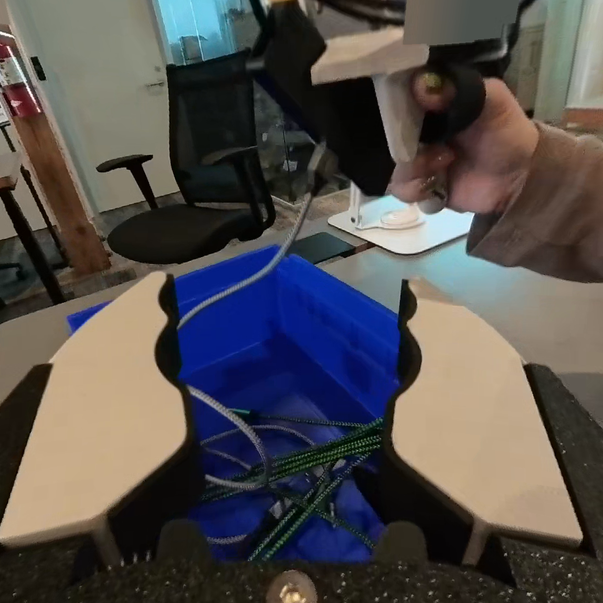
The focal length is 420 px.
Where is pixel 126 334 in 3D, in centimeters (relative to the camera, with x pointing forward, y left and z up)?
(9.5, 4.0, -0.7)

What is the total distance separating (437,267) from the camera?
1.865 feet

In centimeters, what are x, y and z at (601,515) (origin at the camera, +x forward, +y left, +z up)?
(6.2, -4.3, -3.1)

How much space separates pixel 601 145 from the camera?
25.6cm

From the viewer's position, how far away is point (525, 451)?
7.1 cm

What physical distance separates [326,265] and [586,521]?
1.851 feet

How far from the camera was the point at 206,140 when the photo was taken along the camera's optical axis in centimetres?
174.3

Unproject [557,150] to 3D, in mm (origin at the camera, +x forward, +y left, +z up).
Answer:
(254, -151, 89)

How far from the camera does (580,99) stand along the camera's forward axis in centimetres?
389.3

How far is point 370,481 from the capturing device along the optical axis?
0.296 meters

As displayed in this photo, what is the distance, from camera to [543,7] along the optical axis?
3.727 m

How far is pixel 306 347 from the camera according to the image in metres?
0.440

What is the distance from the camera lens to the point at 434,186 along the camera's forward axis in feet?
0.883

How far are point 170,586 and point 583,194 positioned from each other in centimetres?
29.1
